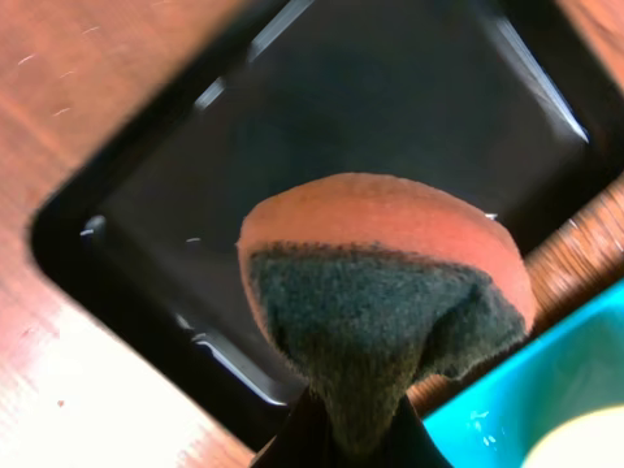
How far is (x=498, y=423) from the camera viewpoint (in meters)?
0.274

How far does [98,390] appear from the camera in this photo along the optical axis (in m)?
0.275

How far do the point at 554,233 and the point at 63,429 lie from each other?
0.329 m

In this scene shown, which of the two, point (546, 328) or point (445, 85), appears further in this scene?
point (546, 328)

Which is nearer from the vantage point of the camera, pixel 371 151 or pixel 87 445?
pixel 371 151

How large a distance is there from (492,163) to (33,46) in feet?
0.840

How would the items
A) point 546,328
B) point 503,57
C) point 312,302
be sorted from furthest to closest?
1. point 546,328
2. point 503,57
3. point 312,302

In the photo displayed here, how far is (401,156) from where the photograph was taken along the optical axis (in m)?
0.238

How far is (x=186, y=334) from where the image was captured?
260 millimetres

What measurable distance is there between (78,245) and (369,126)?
174mm

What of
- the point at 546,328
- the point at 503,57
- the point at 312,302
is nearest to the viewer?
the point at 312,302

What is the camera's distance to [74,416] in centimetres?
27.9

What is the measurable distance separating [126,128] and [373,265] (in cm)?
17.9

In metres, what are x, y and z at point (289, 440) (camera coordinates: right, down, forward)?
(-0.003, 0.030, 0.062)

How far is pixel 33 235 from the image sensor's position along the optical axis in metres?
0.217

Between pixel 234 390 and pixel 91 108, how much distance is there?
0.586ft

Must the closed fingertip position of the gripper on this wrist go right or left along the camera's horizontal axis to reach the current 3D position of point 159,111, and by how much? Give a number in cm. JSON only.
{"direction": "left", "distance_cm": 8.2}

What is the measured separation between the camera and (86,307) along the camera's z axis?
22.0 centimetres

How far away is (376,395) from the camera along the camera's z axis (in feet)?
0.210

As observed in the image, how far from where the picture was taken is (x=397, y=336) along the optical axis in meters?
0.060

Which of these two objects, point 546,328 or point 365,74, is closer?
point 365,74

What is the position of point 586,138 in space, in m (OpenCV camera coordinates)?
(0.159, -0.056, 0.229)

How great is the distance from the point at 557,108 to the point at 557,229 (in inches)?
2.76

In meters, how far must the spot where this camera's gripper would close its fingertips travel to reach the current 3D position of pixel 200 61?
0.175

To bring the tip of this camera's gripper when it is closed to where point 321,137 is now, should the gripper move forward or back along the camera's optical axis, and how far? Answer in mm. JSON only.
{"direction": "forward", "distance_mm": 142}

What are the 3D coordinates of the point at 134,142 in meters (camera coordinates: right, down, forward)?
(-0.089, -0.046, 0.221)

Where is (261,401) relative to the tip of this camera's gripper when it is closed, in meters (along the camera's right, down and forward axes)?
(-0.039, 0.070, 0.173)
